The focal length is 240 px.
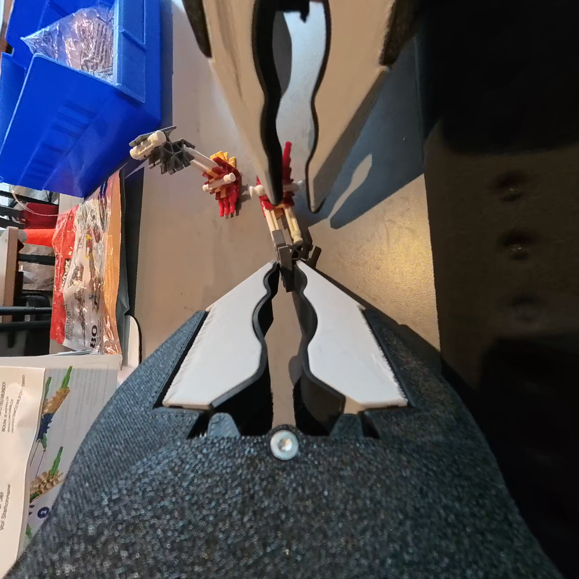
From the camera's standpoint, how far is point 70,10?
0.32 m

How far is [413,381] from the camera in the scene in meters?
0.07

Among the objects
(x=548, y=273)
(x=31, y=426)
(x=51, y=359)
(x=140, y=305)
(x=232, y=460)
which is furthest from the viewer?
(x=140, y=305)

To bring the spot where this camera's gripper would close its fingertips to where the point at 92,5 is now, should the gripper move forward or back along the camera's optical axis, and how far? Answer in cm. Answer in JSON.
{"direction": "forward", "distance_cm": 16.4}

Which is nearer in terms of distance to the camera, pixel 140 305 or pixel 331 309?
pixel 331 309

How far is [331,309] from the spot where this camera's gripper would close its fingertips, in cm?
6.3

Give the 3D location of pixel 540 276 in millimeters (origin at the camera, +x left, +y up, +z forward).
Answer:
(-84, 4, 82)

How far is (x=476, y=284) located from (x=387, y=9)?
93 mm

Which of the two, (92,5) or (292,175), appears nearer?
(292,175)

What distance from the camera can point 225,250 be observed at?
0.673 ft

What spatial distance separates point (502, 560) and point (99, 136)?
424 millimetres

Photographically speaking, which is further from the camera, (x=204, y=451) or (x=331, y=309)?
(x=331, y=309)

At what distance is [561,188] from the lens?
0.08 metres

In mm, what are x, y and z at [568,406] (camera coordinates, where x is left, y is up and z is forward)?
(-87, -37, 76)

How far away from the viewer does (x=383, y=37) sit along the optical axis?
7.6 centimetres

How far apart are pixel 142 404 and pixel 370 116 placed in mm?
174

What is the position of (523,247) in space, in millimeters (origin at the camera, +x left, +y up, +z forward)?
(-81, 15, 84)

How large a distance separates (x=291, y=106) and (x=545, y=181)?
6.21 inches

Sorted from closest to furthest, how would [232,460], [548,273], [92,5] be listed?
[232,460], [548,273], [92,5]

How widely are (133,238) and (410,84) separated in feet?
1.05

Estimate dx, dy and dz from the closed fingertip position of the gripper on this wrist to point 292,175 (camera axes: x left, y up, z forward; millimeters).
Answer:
(-2, 64, 19)

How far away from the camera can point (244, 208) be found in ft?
0.64

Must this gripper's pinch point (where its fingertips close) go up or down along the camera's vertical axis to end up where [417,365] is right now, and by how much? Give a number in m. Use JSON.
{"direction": "down", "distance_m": 0.038}

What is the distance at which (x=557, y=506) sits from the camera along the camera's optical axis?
76mm

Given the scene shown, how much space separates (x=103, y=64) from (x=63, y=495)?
0.42 m

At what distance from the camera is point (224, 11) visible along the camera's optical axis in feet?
0.28

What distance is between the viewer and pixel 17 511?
0.12 meters
